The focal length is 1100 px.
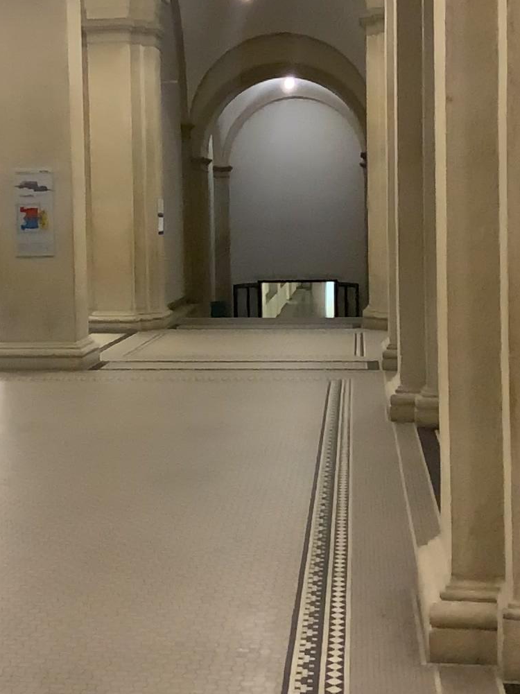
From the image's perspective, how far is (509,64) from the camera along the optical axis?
3.62m

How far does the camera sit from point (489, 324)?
3.83 m

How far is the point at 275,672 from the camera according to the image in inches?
151

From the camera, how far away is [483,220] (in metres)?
3.79

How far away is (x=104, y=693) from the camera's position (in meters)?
3.67

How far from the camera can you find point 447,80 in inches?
153
